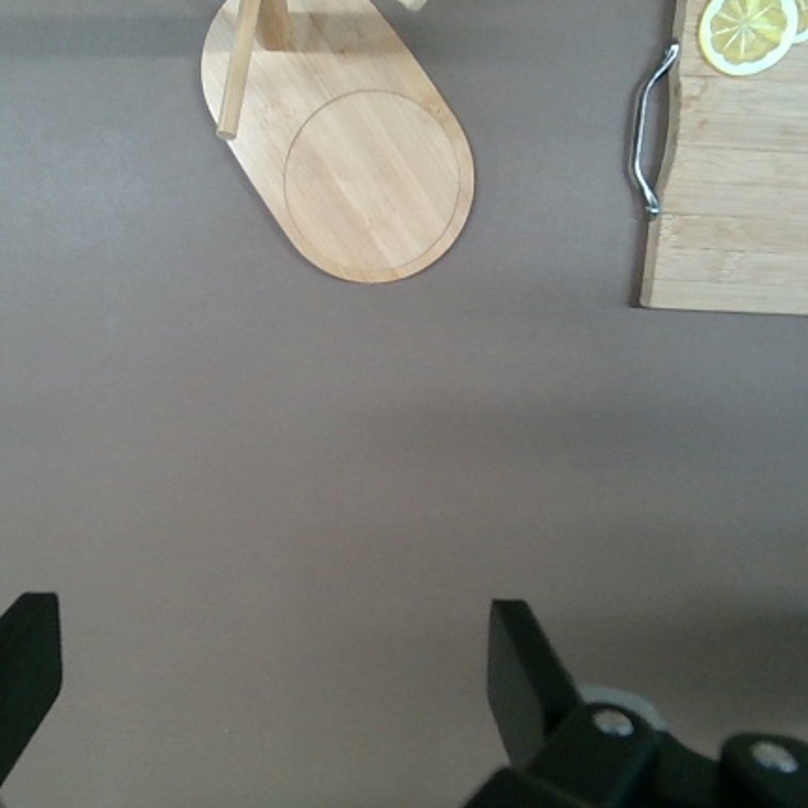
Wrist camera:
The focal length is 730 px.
What is the separation between the fingertips and the rack @ (356, 170)? Tell me briefly.
=> Around 38.2 centimeters, I'd say.
